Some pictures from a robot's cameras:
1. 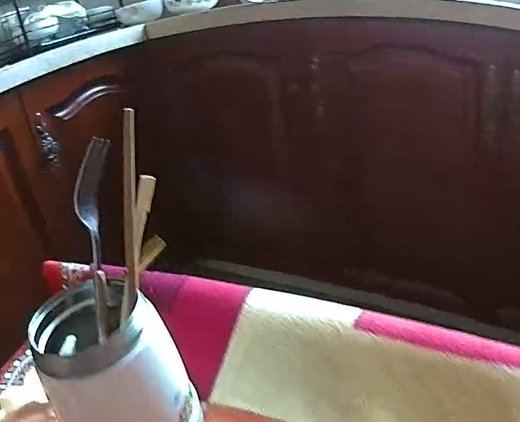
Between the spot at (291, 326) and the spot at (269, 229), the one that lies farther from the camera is the spot at (269, 229).
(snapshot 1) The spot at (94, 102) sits 994 millimeters from the camera.
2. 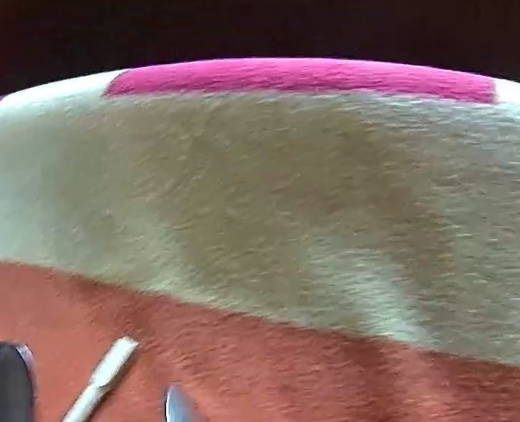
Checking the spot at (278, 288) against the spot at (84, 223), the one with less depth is the spot at (278, 288).
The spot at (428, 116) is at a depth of 143 millimeters.
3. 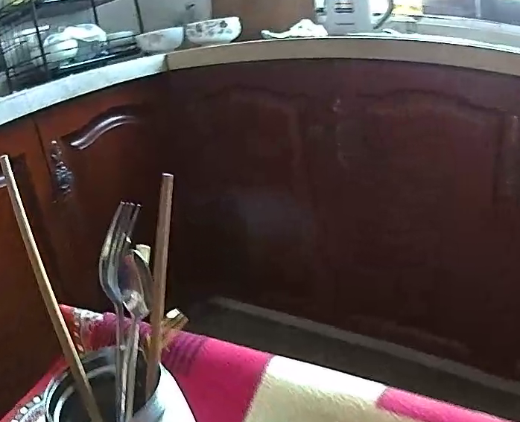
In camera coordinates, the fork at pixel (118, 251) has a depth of 282 millimeters.
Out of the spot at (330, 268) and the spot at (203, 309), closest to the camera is the spot at (330, 268).
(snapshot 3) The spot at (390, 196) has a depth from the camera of 956 millimeters.
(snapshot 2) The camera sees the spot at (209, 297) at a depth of 163 millimeters.
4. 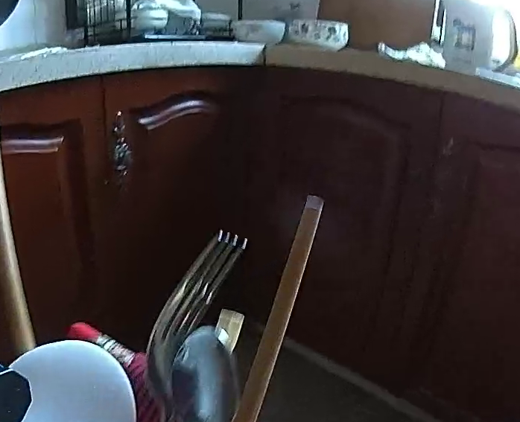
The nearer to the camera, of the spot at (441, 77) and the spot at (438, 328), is the spot at (441, 77).
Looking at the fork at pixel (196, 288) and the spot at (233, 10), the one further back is the spot at (233, 10).
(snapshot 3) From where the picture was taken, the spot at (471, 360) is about 982 millimeters away.
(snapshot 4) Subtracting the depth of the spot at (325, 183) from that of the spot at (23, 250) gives -293 millimeters.
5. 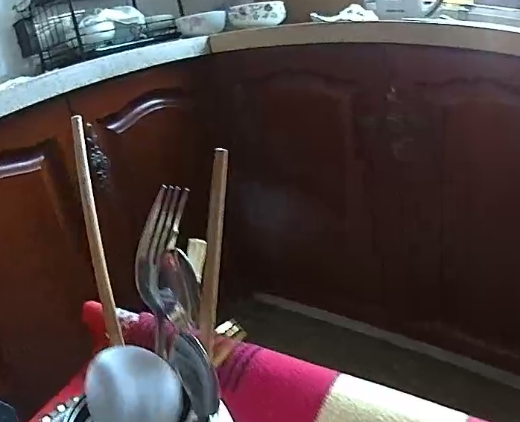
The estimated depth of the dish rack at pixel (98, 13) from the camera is 1174 millimeters.
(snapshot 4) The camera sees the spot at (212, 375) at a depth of 137 millimeters.
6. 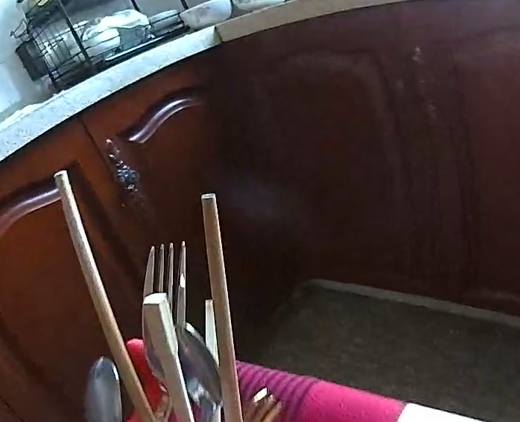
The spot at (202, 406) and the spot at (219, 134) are 883 millimeters apart.
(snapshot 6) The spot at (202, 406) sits 177 millimeters from the camera.
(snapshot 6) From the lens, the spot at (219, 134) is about 1021 millimeters away.
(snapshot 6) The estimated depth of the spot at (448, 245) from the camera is 946 millimeters.
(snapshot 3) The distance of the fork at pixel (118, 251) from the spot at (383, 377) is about 935 millimeters.
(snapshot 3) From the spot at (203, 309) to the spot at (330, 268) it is 457 millimeters.
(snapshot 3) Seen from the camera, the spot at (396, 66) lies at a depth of 840 millimeters.
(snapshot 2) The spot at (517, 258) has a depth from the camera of 123 millimeters.
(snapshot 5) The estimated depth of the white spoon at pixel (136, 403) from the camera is 211 millimeters.
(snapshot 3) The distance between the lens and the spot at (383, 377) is 1044 millimeters.
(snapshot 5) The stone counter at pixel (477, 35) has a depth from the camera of 701 millimeters.
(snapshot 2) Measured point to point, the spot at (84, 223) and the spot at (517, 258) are 169 millimeters apart.
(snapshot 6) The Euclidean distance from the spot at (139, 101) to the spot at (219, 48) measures 256 millimeters.
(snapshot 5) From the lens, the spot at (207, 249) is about 218 millimeters away.
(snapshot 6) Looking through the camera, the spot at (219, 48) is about 1003 millimeters away.
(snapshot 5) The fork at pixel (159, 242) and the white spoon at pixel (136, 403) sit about 83 millimeters from each other.
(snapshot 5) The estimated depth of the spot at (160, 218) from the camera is 232 millimeters.
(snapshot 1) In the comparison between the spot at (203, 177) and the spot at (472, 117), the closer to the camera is the spot at (472, 117).
